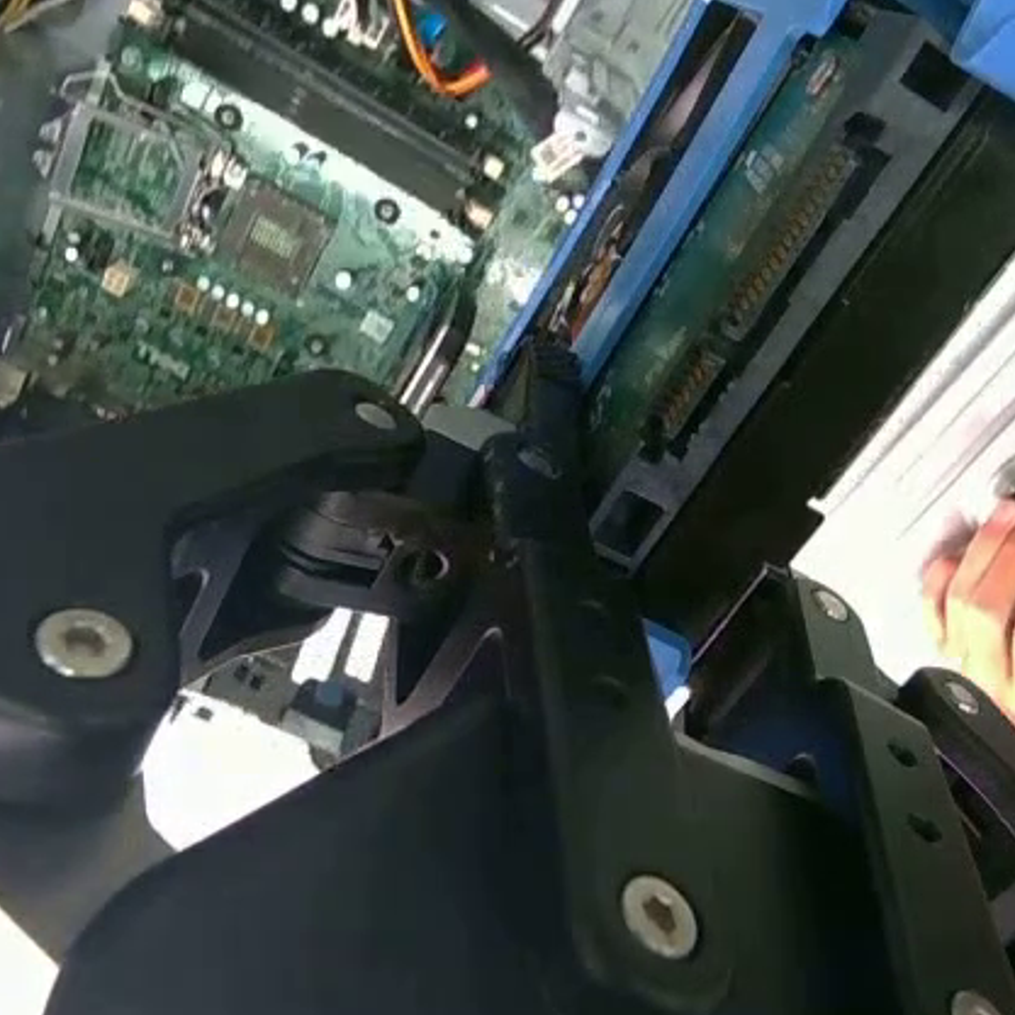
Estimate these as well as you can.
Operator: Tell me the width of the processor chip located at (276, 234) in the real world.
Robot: 4.1 cm
